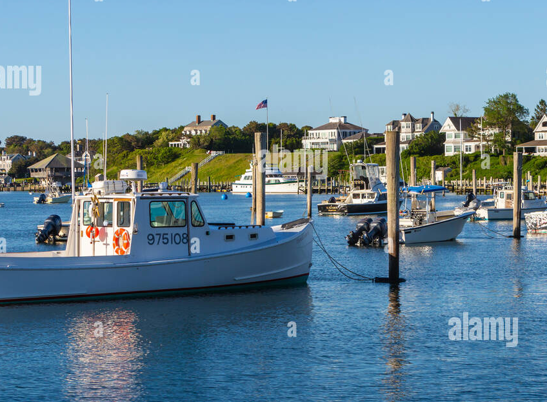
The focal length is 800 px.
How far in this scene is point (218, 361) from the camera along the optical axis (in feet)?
55.9

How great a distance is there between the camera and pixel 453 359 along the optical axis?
1704 cm

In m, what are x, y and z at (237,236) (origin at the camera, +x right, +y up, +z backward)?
(-1.14, -1.11, -24.94)

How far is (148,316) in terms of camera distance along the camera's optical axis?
21.6 m

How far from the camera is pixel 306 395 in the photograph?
14278 mm

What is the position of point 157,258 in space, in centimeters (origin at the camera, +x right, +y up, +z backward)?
(-336, -167, -2330)

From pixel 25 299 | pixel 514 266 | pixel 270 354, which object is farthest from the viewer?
pixel 514 266

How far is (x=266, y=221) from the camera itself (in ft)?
216

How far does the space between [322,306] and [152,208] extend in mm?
5793

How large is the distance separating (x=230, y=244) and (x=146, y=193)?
322cm

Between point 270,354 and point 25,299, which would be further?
point 25,299

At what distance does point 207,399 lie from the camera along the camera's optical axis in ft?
46.4

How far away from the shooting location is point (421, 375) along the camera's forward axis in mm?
15636

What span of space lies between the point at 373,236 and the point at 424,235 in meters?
3.06

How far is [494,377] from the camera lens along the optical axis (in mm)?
15376

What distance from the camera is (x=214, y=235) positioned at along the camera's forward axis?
24.3 meters

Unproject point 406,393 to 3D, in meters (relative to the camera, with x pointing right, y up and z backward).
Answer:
(2.39, -3.47, -14.34)

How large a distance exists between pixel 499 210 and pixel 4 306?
159 ft

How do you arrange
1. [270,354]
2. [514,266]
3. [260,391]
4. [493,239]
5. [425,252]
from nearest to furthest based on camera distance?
[260,391]
[270,354]
[514,266]
[425,252]
[493,239]

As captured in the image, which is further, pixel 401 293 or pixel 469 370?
pixel 401 293

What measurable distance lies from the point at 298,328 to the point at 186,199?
565 cm

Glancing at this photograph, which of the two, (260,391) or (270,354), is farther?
(270,354)

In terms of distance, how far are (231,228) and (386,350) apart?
8437 mm
